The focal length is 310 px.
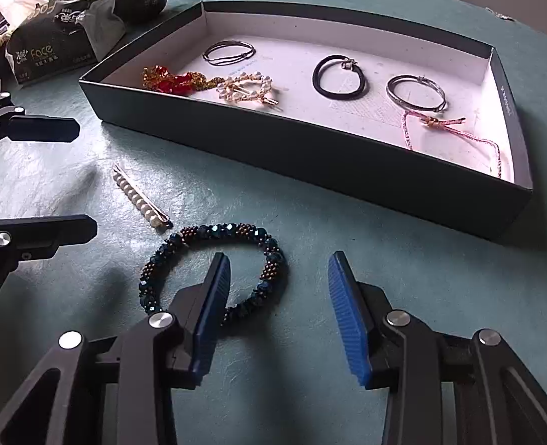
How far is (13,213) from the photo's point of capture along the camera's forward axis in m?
0.169

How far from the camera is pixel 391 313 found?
0.263 feet

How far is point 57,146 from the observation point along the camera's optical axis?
0.207m

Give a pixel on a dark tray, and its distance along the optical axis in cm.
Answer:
[331, 164], 14.4 cm

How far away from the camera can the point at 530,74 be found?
22.8 cm

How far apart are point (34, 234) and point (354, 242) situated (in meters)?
0.150

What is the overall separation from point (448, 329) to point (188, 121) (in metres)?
0.171

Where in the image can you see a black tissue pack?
[55,46]

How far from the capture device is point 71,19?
9.79 inches

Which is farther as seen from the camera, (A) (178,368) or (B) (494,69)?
(B) (494,69)

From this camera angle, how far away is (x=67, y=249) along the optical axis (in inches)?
5.94

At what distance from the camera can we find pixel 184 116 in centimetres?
16.3

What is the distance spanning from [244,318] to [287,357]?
2.5cm

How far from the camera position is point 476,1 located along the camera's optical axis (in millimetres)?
859

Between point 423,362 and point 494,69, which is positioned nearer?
point 423,362

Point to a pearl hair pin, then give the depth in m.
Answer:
(142, 201), 0.164 m

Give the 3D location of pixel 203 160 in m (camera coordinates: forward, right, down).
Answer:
(0.181, -0.042, -0.037)

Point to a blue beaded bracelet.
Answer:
(250, 234)

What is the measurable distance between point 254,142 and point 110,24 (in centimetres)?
33.7

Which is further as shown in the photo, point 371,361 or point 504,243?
point 504,243

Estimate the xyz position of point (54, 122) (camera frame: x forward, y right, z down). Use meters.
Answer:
(0.162, -0.149, -0.063)
